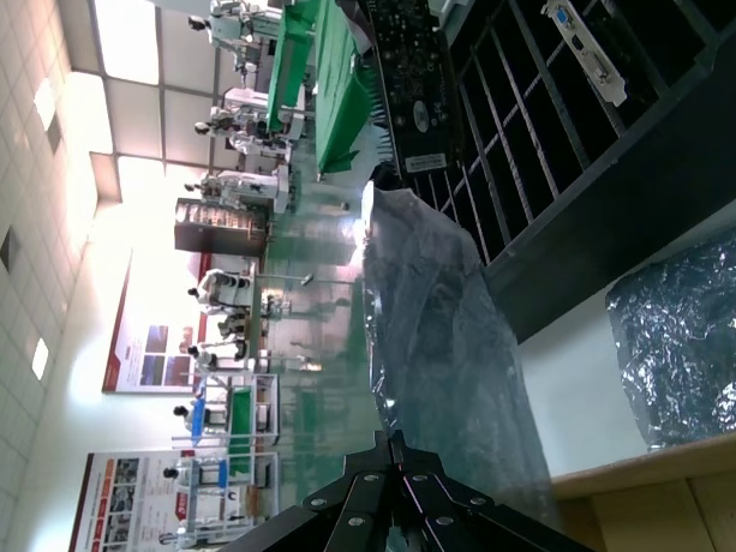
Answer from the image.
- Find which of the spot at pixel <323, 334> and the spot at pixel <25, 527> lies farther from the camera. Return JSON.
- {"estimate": "spot at pixel <25, 527>"}
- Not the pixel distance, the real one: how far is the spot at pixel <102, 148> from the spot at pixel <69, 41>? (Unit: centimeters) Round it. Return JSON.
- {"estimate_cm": 170}
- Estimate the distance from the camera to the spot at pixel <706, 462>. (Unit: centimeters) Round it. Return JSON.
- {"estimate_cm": 33}
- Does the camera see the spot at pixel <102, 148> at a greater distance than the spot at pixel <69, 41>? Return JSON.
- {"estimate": true}
